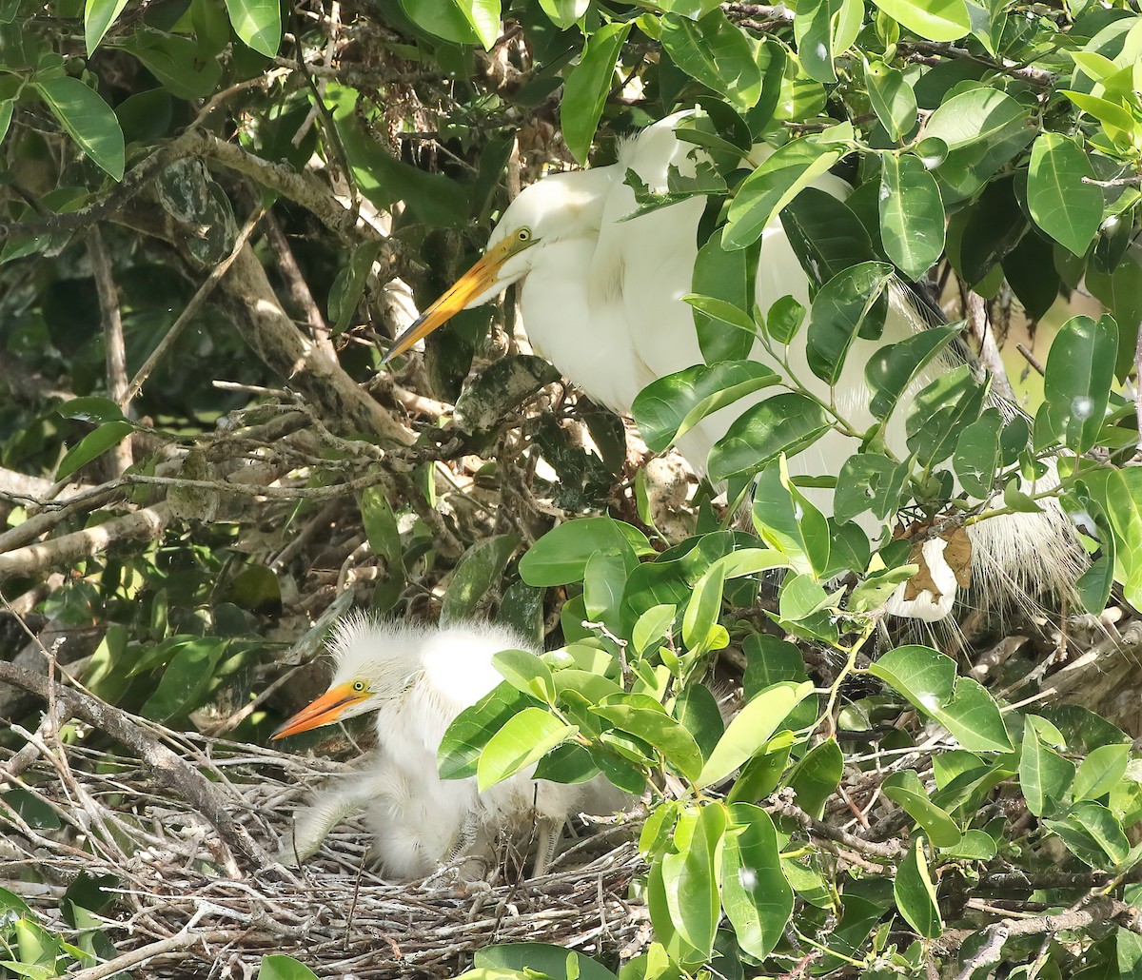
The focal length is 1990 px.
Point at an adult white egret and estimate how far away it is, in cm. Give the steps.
Position in the image: (655, 336)
Endpoints: (506, 210), (1072, 581)
Size in the image = √((1072 - 506)² + (581 - 210)²) = 677 px
Real size ≈ 52.8 cm
Distance from the camera = focal length · real size / size in the image = 1990 · 52.8 / 677 = 155.2 cm
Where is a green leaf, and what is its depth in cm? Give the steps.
Position in the image: (693, 398)
Endpoints: (638, 422), (764, 365)
Size in the image = √((764 - 638)² + (422 - 365)²) = 138 px
Real size ≈ 7.5 cm
Distance from the camera = focal length · real size / size in the image = 1990 · 7.5 / 138 = 108.2 cm
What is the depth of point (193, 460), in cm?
155.7
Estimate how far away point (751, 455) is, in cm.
106.7
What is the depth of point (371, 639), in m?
1.55
